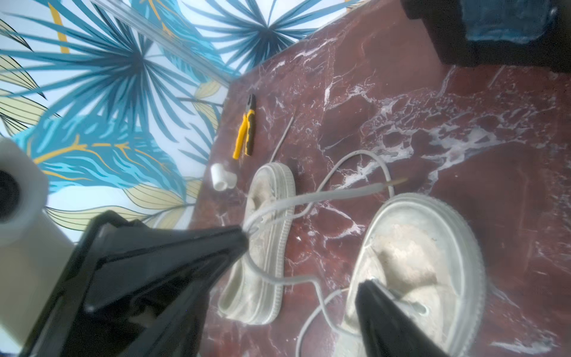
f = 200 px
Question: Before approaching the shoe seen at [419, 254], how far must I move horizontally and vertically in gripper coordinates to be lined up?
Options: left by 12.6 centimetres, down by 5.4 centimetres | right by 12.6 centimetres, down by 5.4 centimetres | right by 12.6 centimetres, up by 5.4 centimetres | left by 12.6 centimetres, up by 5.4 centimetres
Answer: right by 12.6 centimetres, down by 5.4 centimetres

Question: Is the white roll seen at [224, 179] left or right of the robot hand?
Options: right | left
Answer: left

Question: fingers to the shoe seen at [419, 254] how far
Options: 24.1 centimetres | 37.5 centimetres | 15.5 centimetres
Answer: 15.5 centimetres

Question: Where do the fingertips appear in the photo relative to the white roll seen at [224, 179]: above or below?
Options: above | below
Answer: below

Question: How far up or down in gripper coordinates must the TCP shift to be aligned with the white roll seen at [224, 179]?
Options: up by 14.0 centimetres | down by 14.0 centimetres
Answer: down by 14.0 centimetres

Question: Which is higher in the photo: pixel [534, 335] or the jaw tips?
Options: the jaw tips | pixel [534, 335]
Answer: the jaw tips

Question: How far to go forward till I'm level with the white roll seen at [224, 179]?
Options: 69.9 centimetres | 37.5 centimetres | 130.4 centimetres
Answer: 37.5 centimetres

